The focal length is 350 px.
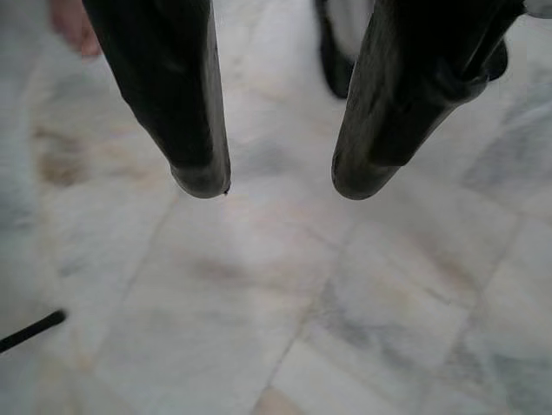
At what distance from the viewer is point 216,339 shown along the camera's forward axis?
0.621 m

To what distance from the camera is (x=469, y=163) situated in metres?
0.586

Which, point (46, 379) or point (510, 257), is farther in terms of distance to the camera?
point (46, 379)

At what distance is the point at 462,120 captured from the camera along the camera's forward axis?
57.9 cm

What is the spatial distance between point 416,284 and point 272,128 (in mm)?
371

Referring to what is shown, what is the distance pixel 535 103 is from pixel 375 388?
56.9 centimetres

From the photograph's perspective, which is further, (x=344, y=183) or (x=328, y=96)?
(x=328, y=96)

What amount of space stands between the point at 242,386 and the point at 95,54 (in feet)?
2.238

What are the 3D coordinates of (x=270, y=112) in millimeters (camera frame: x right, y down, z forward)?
(-9, -158, 579)

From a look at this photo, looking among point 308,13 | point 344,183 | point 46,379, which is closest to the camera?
point 344,183

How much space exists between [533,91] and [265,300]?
577mm

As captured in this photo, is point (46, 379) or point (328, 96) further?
point (46, 379)

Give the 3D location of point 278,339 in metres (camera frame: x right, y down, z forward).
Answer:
(0.005, 0.239, 0.618)

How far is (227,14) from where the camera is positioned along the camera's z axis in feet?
1.888

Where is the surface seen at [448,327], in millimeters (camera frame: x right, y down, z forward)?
(310, 216, 612)

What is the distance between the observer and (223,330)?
61.9 cm

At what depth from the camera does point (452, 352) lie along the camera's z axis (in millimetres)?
616

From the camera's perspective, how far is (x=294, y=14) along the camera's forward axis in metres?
0.570

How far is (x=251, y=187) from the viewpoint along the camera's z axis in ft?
1.943

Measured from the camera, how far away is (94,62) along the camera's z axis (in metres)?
0.661

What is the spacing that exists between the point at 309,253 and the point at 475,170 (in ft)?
1.045

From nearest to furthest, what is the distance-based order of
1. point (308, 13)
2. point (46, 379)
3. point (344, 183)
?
1. point (344, 183)
2. point (308, 13)
3. point (46, 379)

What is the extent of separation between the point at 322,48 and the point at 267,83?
107 mm
